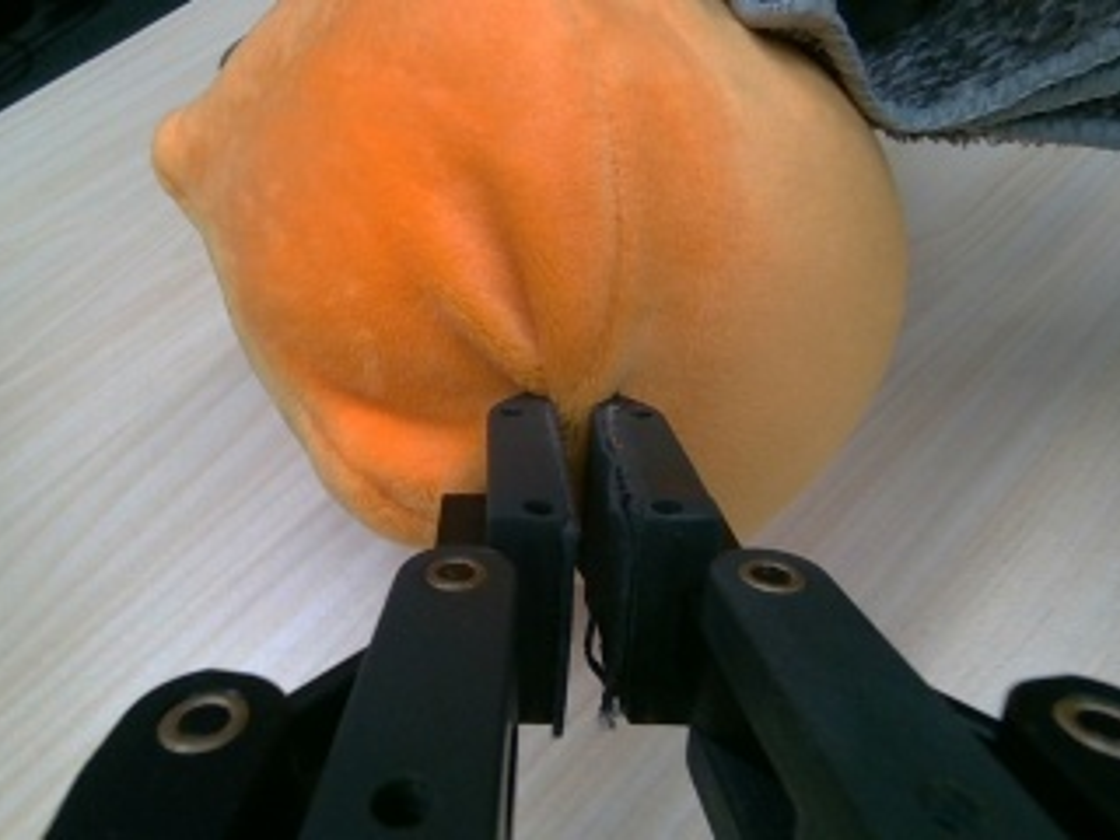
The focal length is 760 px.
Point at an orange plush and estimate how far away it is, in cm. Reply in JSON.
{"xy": [547, 197], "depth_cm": 11.3}
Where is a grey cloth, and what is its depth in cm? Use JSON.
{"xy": [1107, 75], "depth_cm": 12.7}
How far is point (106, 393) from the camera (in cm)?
23.6
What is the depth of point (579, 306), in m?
0.102
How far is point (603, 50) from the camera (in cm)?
11.4
